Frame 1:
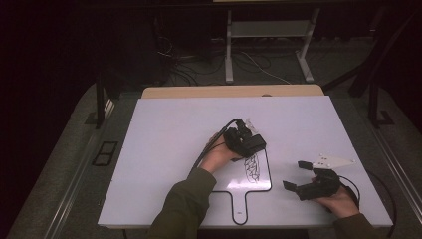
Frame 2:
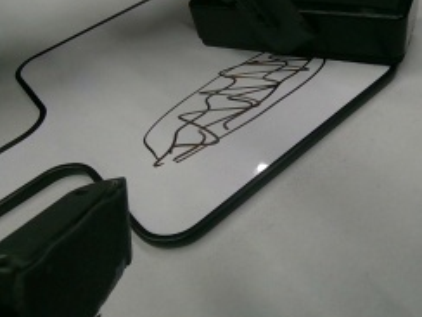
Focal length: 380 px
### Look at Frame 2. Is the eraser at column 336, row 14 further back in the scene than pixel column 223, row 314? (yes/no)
yes

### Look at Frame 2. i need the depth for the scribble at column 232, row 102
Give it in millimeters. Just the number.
201

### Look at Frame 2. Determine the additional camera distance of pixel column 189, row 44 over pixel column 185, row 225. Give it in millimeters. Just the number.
93

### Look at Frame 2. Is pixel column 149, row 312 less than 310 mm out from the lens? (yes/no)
yes

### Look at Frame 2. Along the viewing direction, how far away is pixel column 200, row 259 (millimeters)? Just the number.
151

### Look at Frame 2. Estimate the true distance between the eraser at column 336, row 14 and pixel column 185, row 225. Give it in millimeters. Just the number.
126

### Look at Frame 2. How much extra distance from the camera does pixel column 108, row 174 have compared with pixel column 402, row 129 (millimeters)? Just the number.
25

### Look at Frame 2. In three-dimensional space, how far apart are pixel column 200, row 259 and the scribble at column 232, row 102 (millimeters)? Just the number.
87

